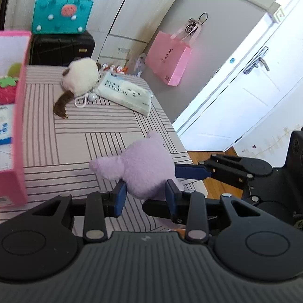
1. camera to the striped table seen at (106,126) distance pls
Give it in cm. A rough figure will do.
33 centimetres.
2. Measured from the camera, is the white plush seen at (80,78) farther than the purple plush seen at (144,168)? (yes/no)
Yes.
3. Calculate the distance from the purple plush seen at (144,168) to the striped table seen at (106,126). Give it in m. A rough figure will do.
0.20 metres.
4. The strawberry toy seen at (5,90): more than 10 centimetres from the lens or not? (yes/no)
Yes.
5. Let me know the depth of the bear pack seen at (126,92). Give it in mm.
390 millimetres.
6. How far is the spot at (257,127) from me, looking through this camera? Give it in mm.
1486 millimetres.
